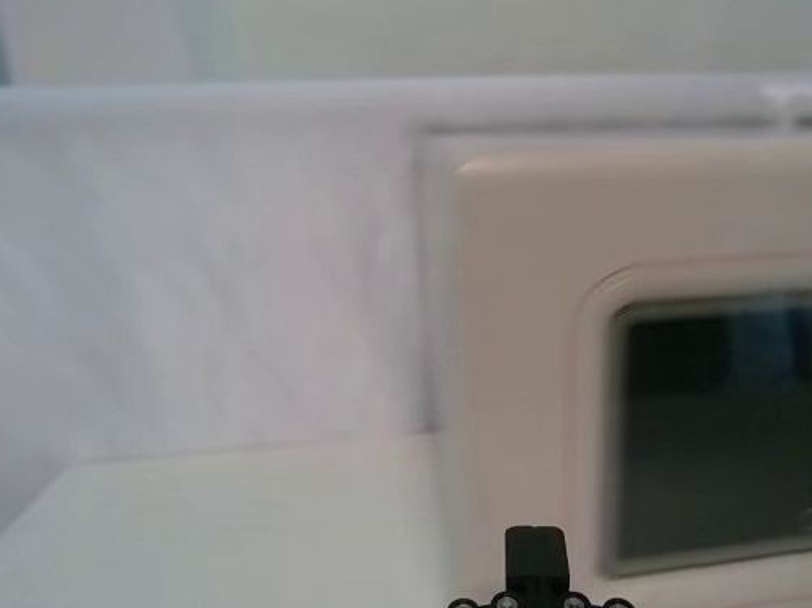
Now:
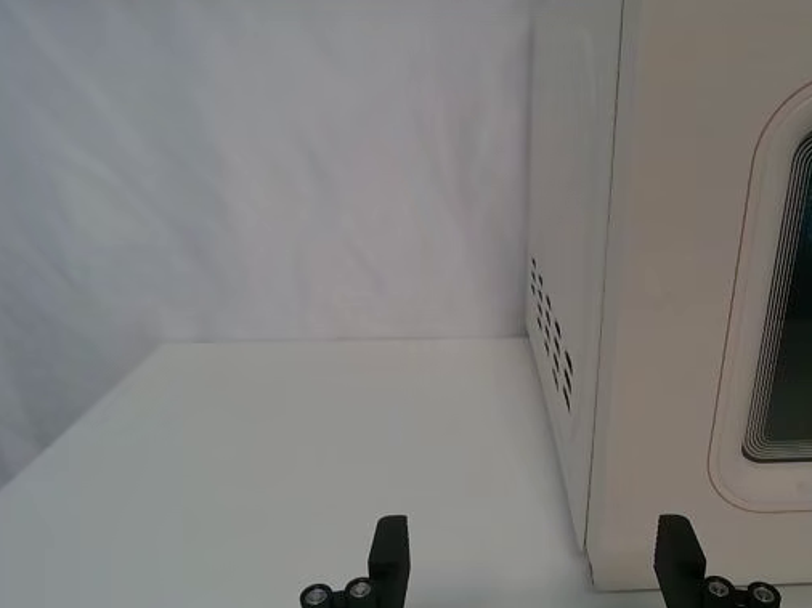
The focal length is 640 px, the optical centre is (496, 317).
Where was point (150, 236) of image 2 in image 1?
[58, 361]
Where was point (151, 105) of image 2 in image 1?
[57, 237]
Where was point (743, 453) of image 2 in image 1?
[602, 569]
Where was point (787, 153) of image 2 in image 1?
[601, 324]
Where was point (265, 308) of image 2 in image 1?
[180, 422]
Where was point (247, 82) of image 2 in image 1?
[153, 213]
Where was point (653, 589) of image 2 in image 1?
out of view
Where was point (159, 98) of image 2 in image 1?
[65, 231]
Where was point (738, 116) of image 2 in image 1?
[557, 300]
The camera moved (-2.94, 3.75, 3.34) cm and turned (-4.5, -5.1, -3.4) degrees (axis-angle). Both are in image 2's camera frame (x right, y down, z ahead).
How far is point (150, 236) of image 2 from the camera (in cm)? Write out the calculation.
Same point in image 1: (58, 361)
Lens distortion: small
Without the rotation = (58, 361) rotated by (4.5, 5.1, 3.4) degrees = (137, 287)
Parallax in y = 287 - 236 = 51 px
Pixels from centre = 287 - 317 = -30 px
Depth = (focal length * move down - pixels from centre * move ahead) / parallax = (640 * 3.75 - (-30) * 3.34) / 51 = (2400 - (-100.2)) / 51 = 2500.2 / 51 = 49.0 cm
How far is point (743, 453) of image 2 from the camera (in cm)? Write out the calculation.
Same point in image 1: (602, 569)
Lens distortion: small
Without the rotation = (602, 569) rotated by (4.5, 5.1, 3.4) degrees = (644, 524)
Parallax in x = 644 - 743 = -99 px
Pixels from centre = 644 - 496 = 148 px
Depth = (focal length * move right - pixels from centre * move ahead) / parallax = (640 * (-2.94) - 148 * 3.34) / (-99) = (-1881.6 - 494.32) / (-99) = -2375.92 / (-99) = 24.0 cm
